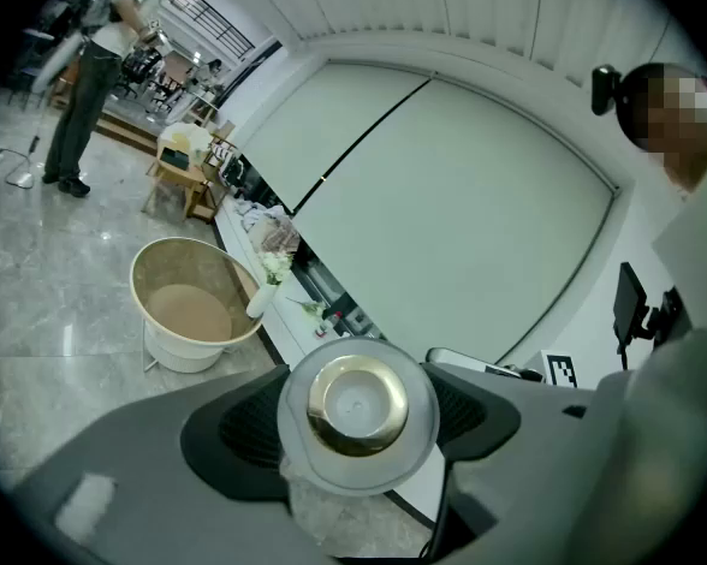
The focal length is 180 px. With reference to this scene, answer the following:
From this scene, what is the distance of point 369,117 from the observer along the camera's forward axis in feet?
4.099

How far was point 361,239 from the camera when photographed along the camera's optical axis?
1211 mm

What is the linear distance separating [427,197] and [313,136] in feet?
4.360

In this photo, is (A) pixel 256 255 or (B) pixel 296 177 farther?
(B) pixel 296 177

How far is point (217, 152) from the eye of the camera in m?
1.294

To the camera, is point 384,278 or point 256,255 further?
point 256,255

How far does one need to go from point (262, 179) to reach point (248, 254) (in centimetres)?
106.7

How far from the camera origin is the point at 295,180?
1500mm

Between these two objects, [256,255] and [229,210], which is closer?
[256,255]

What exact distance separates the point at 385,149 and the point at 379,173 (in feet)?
0.741

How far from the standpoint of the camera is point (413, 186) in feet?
3.564

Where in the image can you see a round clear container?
(357,388)

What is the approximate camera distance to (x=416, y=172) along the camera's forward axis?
1.080 m

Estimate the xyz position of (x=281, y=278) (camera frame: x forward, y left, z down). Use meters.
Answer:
(0.680, 0.278, -0.016)

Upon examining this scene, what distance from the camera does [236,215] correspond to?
1511 millimetres

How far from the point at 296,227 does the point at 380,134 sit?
1.042 meters

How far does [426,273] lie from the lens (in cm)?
103.0

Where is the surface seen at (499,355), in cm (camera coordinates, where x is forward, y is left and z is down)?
(83.5, -83.8, 42.7)
